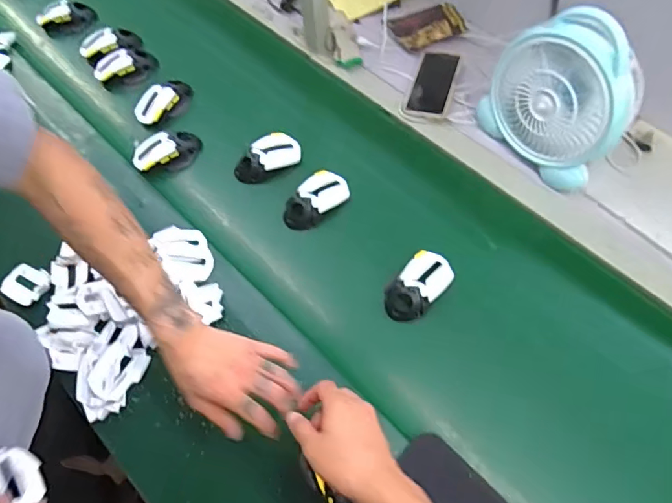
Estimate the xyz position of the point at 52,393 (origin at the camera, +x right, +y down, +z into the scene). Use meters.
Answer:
(-0.426, 0.214, 0.730)

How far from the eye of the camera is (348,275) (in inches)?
30.89

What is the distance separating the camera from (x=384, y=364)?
0.753 m

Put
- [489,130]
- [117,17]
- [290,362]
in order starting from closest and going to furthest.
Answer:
[290,362] → [489,130] → [117,17]

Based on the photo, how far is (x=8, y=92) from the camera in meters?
0.465

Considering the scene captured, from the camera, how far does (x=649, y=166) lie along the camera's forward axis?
82.7cm

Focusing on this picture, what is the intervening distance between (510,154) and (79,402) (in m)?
0.792

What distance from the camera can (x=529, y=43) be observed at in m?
0.713

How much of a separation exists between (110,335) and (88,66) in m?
0.640

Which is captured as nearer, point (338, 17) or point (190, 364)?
point (190, 364)

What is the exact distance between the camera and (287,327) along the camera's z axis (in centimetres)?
76.0

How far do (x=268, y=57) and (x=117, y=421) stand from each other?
0.719m

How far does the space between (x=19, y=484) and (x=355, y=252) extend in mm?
520

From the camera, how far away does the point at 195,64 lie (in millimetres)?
1023

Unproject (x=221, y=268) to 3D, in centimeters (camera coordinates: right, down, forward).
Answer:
(-18.6, 2.8, 78.8)

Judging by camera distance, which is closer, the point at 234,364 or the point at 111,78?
the point at 234,364

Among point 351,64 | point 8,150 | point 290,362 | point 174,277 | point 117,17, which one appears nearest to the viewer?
point 8,150

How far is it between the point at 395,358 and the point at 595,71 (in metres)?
0.497

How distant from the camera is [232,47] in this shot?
1.019m

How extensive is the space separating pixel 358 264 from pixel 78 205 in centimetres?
42.2

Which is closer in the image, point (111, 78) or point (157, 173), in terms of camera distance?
point (157, 173)

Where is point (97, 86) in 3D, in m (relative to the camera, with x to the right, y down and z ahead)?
(-0.502, -0.347, 1.024)

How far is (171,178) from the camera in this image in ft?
2.902
